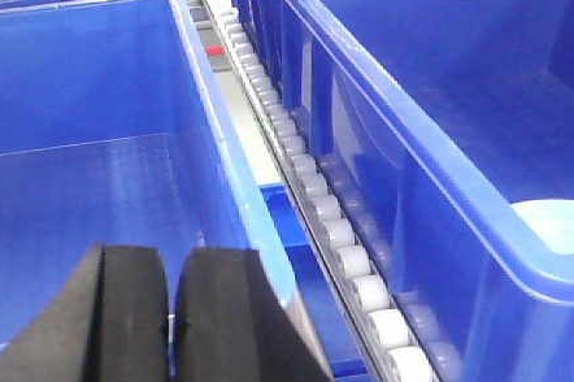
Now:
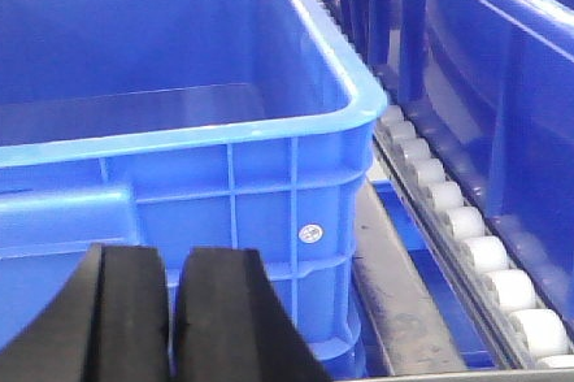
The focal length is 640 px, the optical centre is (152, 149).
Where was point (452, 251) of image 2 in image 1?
[361, 322]
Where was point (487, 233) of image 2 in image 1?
[390, 304]
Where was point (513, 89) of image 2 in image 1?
[409, 196]
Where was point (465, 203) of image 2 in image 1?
[371, 270]
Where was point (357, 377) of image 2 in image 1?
out of view
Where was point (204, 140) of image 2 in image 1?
hidden
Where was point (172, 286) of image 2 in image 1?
out of view
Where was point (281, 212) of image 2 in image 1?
hidden
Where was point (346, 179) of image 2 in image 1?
hidden
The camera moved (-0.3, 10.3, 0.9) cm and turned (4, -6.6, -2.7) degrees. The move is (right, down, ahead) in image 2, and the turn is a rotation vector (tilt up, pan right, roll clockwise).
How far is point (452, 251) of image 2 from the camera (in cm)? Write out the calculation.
Match in image 1: (361, 322)
Lens distortion: small
Without the rotation = (361, 322) rotated by (-4, 6.6, 2.7) degrees = (442, 392)
Disparity in y = 392 - 251 = 141 px
Pixels from centre = 392 - 149 = 243 px
Depth = (focal length × move down - pixels from centre × move ahead) / disparity = (640 × 10.3 - 243 × 0.9) / 141 = (6592 - 218.7) / 141 = 6373.3 / 141 = 45.2 cm
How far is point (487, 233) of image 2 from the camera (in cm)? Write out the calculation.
Match in image 1: (390, 304)
Lens distortion: small
Without the rotation = (390, 304) rotated by (-4, 6.6, 2.7) degrees = (475, 375)
Disparity in y = 375 - 233 = 142 px
Pixels from centre = 375 - 149 = 226 px
Depth = (focal length × move down - pixels from centre × move ahead) / disparity = (640 × 10.3 - 226 × 0.9) / 142 = (6592 - 203.4) / 142 = 6388.6 / 142 = 45.0 cm
